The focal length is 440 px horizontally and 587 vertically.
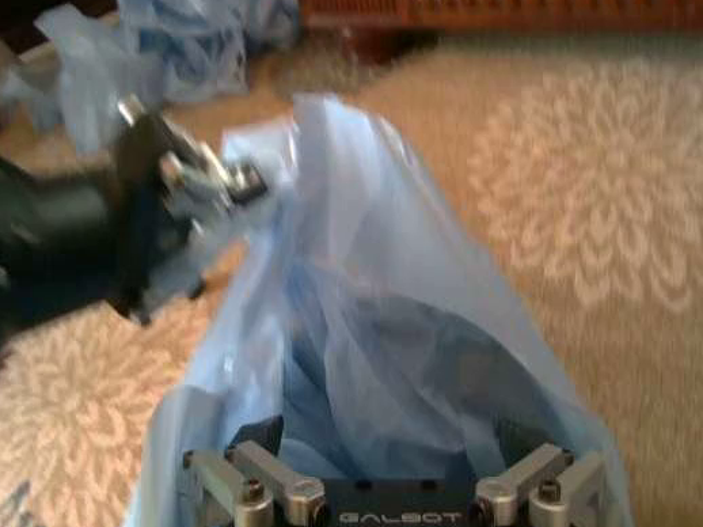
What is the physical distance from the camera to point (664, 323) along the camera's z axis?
0.502 meters

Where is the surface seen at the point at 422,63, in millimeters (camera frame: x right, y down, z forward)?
(154, -323, 955)

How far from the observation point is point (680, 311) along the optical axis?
0.505m

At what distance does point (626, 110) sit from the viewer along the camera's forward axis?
2.339 ft

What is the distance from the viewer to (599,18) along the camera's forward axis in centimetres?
70.6

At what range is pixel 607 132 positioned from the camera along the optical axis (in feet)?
2.285

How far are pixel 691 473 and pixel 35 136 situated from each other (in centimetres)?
153.4

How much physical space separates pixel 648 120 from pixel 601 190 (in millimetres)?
147

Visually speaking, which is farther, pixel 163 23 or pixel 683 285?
pixel 163 23

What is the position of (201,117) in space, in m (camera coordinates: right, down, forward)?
(-0.357, -0.260, 1.068)

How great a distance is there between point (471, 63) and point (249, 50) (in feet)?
1.916

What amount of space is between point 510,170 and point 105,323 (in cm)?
69.7

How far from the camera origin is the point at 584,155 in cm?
68.3

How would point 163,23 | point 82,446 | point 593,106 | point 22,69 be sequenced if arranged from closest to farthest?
point 82,446 < point 593,106 < point 163,23 < point 22,69

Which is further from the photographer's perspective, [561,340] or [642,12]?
[642,12]

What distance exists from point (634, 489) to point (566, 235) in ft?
0.898

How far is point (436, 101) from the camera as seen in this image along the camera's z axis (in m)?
0.866

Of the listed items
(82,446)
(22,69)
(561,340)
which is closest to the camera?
(561,340)

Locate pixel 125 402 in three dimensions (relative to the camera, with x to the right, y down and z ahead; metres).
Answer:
(-0.323, 0.150, 0.632)

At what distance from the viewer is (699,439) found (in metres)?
0.427

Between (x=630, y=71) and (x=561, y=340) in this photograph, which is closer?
(x=561, y=340)

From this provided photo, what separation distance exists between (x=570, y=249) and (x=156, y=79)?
97.8cm

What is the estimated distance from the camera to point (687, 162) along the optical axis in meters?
0.622
